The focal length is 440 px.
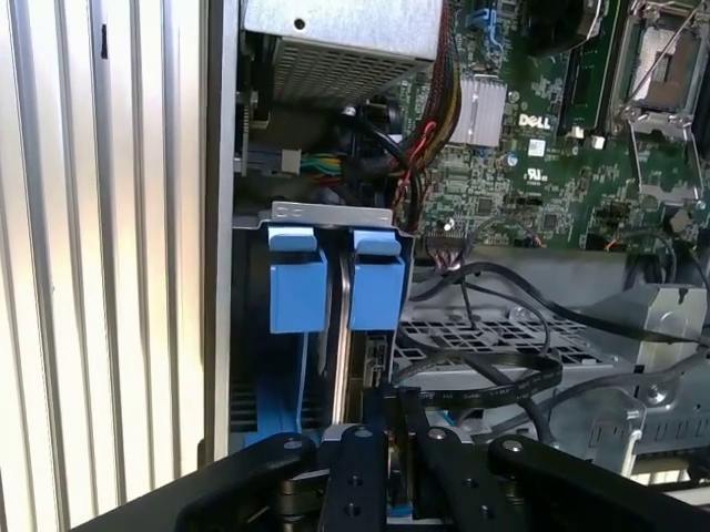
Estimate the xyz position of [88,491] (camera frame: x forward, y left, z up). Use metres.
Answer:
(0.309, 0.189, -0.156)

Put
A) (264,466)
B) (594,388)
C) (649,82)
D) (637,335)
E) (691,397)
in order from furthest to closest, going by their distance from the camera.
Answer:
(649,82)
(691,397)
(637,335)
(594,388)
(264,466)

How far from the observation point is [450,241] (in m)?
0.32

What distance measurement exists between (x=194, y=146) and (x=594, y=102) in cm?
27.0

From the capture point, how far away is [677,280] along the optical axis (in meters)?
0.38

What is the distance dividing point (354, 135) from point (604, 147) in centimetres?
19.0

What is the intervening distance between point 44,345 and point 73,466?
9.0 centimetres

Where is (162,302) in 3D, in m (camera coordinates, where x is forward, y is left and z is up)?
(0.299, 0.131, -0.021)

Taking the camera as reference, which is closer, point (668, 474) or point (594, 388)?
point (594, 388)

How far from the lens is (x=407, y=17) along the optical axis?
0.14m

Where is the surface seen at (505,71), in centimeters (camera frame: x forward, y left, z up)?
(30.3, -10.5, 13.9)

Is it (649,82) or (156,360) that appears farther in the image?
(649,82)

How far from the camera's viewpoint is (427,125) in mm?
234

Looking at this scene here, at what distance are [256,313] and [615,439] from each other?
22.7 cm

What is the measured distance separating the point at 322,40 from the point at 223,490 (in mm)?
126

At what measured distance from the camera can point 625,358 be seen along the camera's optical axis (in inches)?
11.55

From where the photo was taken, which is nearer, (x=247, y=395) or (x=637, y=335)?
(x=247, y=395)

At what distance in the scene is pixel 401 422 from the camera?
4.93 inches

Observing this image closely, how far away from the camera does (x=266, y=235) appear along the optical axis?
156 millimetres

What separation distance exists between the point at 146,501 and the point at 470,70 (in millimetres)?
305

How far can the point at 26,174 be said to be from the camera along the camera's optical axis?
10.23 inches

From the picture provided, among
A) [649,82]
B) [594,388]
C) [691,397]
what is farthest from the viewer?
[649,82]

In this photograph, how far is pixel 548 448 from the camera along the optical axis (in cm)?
9.8
